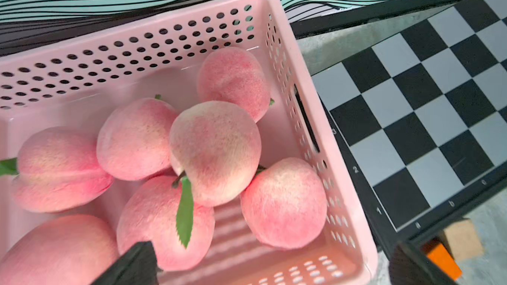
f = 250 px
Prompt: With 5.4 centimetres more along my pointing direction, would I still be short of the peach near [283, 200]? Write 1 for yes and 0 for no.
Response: 1

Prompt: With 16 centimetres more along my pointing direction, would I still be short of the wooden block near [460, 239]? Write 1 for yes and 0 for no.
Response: 0

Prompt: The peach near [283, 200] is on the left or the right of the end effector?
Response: right

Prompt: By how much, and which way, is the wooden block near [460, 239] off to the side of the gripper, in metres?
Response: 0.181 to the right

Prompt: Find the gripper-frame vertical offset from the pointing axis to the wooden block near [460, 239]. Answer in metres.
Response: 0.121 down

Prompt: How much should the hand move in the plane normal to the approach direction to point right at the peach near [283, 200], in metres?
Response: 0.011 to the right and 0.059 down

